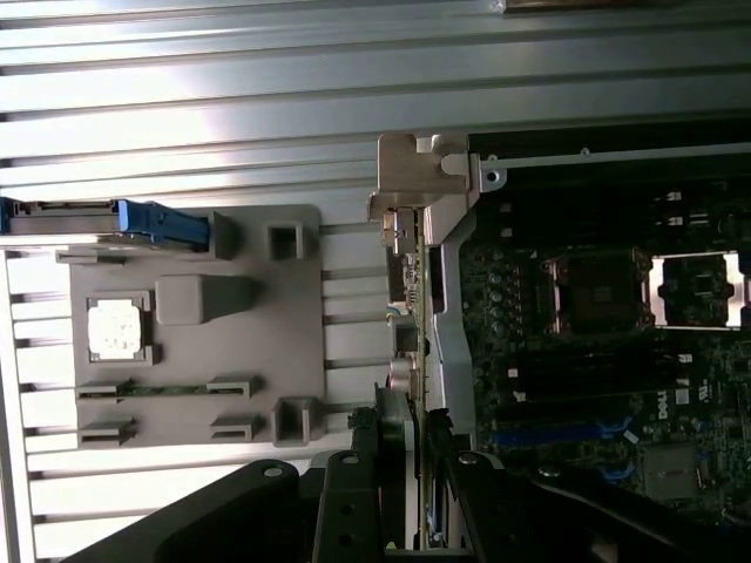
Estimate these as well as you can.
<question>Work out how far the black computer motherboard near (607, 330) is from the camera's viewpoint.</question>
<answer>39.3 centimetres</answer>
